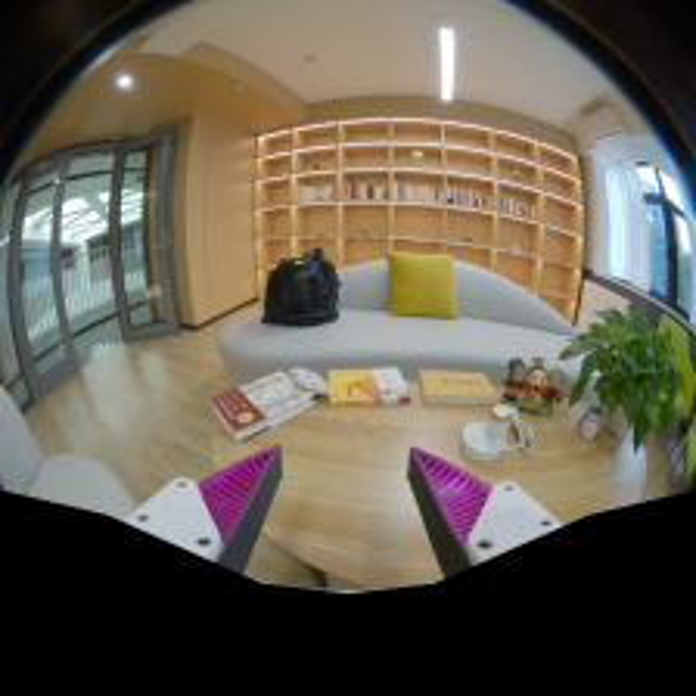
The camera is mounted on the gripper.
- Does the counter located at (343, 467) lie beyond 3 feet of the camera?
- no
- Does the spot at pixel (343, 119) lie beyond 3 feet of the camera?
- yes
- Does the spot at pixel (414, 144) lie beyond 5 feet of the camera?
- yes
- Does the spot at pixel (508, 402) lie beyond 1 foot of the camera?
- yes
- Does the spot at pixel (225, 271) lie beyond 5.4 feet of the camera?
- yes
- Does the spot at pixel (166, 222) lie beyond 4 feet of the camera?
- yes
- How far away does the spot at pixel (349, 219) sit from the point where this was shot?
- about 9.3 feet
- How far off is the spot at pixel (287, 147) from whoever took this picture?
- about 8.1 feet
